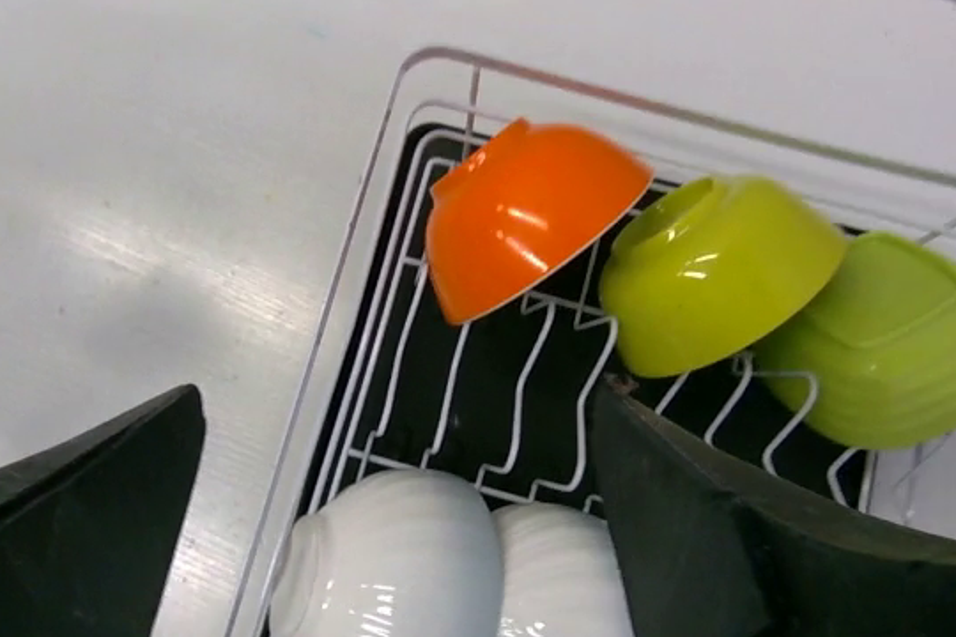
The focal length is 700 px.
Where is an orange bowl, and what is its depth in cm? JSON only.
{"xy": [540, 190], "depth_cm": 28.9}
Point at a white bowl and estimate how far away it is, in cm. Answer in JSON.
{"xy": [392, 574], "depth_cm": 26.7}
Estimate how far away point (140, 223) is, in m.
0.454
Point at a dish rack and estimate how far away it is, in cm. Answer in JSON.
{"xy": [482, 400], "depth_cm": 37.7}
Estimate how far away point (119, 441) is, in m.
0.111
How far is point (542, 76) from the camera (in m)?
0.313
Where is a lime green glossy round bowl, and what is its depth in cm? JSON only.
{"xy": [726, 255], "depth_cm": 28.7}
